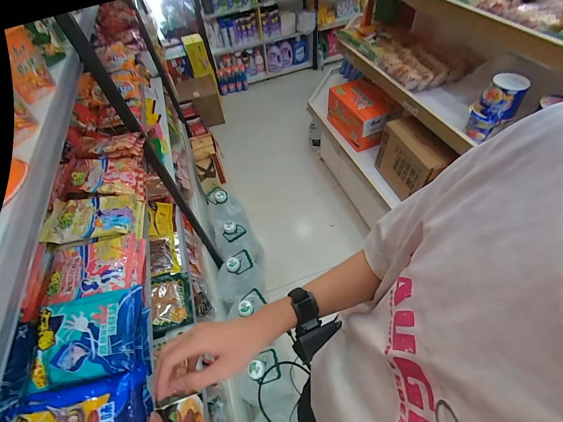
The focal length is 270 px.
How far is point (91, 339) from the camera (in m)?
0.41
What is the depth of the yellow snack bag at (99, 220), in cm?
60.1
